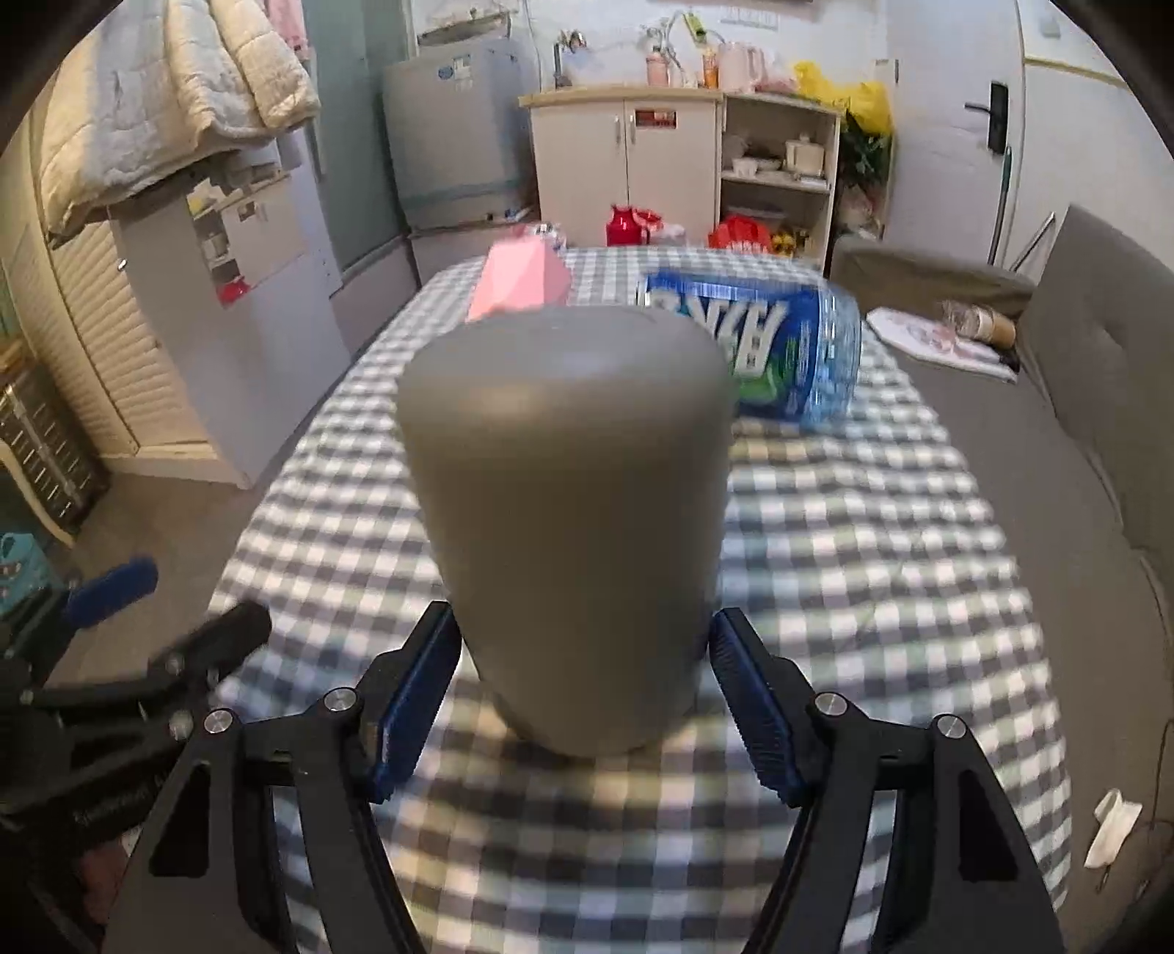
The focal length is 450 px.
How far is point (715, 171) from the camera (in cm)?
134.9
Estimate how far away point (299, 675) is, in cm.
14.2
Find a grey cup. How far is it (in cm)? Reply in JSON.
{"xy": [573, 514], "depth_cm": 6.9}
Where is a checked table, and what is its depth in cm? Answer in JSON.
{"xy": [844, 529], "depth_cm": 17.1}
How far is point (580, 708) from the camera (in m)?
0.099
